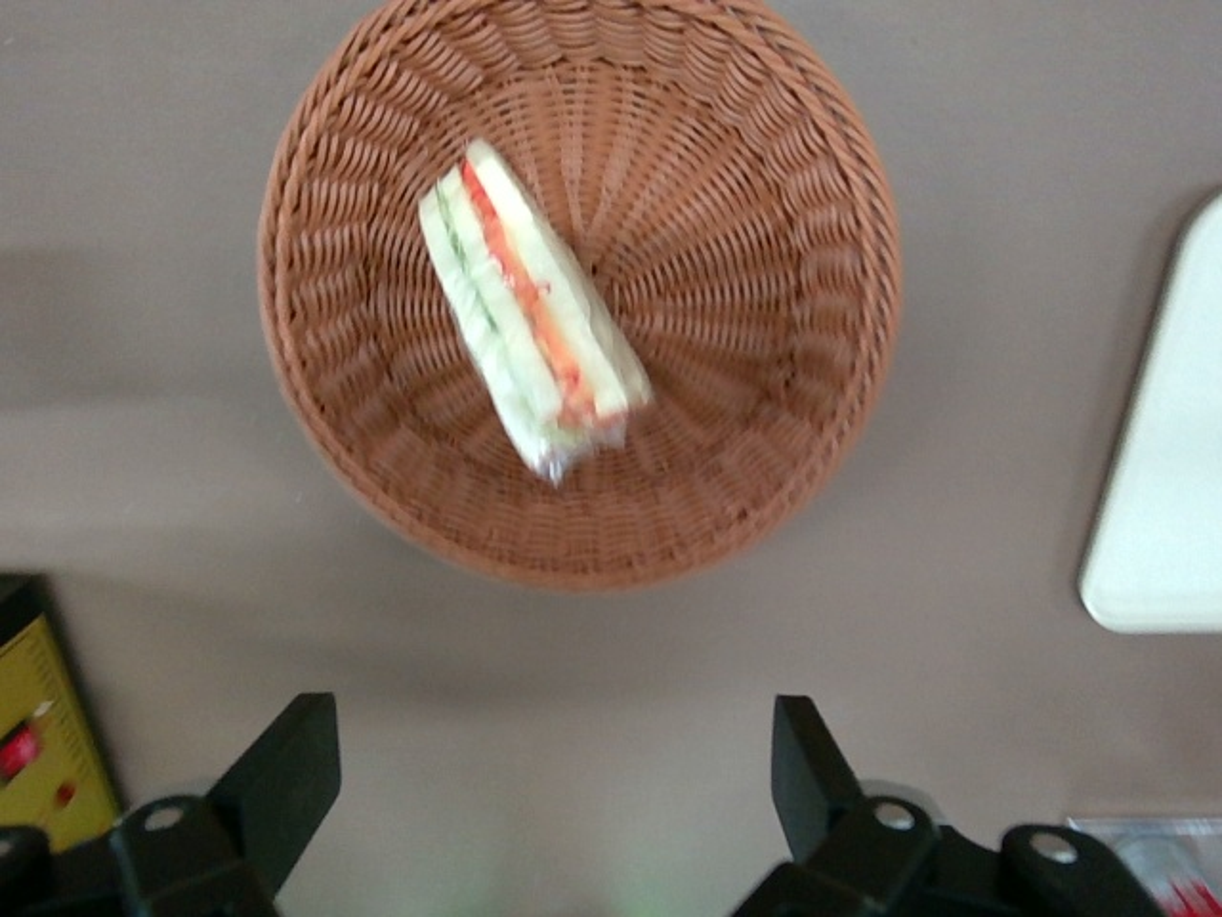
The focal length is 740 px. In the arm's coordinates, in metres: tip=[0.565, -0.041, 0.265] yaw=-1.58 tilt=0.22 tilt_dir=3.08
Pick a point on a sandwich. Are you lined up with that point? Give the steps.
Sandwich: pixel (526, 310)
Going straight down, the gripper lands at: (596, 381)
Error right in the image ≈ -0.026 m
Error up in the image ≈ 0.056 m
Image right, in the arm's axes = (cos(yaw), sin(yaw)) = (cos(-1.58), sin(-1.58)) = (-0.009, -1.000)
Image up, in the arm's axes = (-sin(yaw), cos(yaw)) = (1.000, -0.009)
Move = error right × image right + error up × image up = -0.026 × (-0.009, -1.000) + 0.056 × (1.000, -0.009) = (0.056, 0.025) m
Target = tip + move = (0.565, -0.041) + (0.056, 0.025) = (0.621, -0.016) m
Length of the move = √(0.056² + 0.025²) = 0.061 m
Lined up (within 0.02 m)? 0.061 ≥ 0.02, so no
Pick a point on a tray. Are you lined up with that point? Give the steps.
Tray: pixel (1165, 478)
Going straight down, the gripper lands at: (596, 381)
Error right in the image ≈ 0.332 m
Error up in the image ≈ -0.060 m
Image right, in the arm's axes = (cos(yaw), sin(yaw)) = (cos(-1.58), sin(-1.58)) = (-0.009, -1.000)
Image up, in the arm's axes = (-sin(yaw), cos(yaw)) = (1.000, -0.009)
Move = error right × image right + error up × image up = 0.332 × (-0.009, -1.000) + (-0.060) × (1.000, -0.009) = (-0.063, -0.331) m
Target = tip + move = (0.565, -0.041) + (-0.063, -0.331) = (0.502, -0.372) m
Length of the move = √((-0.063)² + (-0.331)²) = 0.337 m
Lined up (within 0.02 m)? 0.337 ≥ 0.02, so no
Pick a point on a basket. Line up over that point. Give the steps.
Basket: pixel (764, 342)
Going straight down, the gripper lands at: (596, 381)
Error right in the image ≈ 0.088 m
Error up in the image ≈ 0.024 m
Image right, in the arm's axes = (cos(yaw), sin(yaw)) = (cos(-1.58), sin(-1.58)) = (-0.009, -1.000)
Image up, in the arm's axes = (-sin(yaw), cos(yaw)) = (1.000, -0.009)
Move = error right × image right + error up × image up = 0.088 × (-0.009, -1.000) + 0.024 × (1.000, -0.009) = (0.023, -0.088) m
Target = tip + move = (0.565, -0.041) + (0.023, -0.088) = (0.588, -0.129) m
Length of the move = √(0.023² + (-0.088)²) = 0.091 m
Lined up before moving (within 0.02 m)? 0.091 ≥ 0.02, so no
